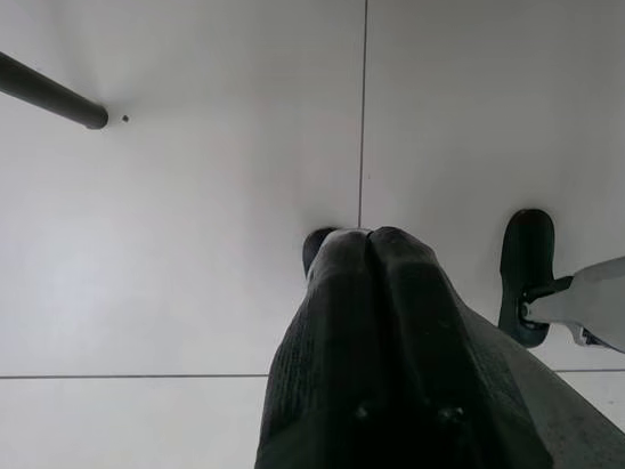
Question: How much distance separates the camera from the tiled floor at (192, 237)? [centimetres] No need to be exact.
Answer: About 60 cm.

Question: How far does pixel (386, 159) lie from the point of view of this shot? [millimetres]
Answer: Estimated at 599 mm.

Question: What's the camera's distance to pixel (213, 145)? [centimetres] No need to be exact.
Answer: 58 cm or so.

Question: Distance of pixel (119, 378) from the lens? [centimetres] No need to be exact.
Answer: It's roughly 61 cm from the lens.

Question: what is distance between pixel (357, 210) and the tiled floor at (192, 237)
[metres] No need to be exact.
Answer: That's roughly 0.22 m.

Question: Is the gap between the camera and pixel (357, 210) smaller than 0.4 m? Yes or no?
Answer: No

